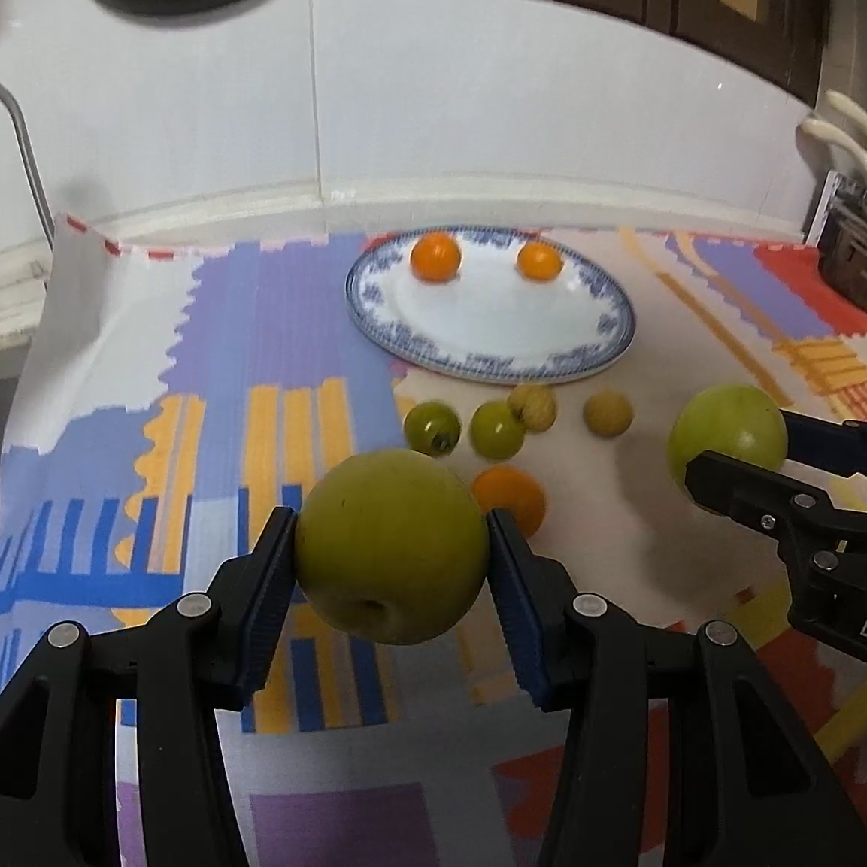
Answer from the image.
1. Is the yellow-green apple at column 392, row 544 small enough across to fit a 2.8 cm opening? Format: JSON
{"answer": false}
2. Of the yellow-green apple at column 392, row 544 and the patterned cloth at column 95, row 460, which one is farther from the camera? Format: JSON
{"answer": "patterned cloth"}
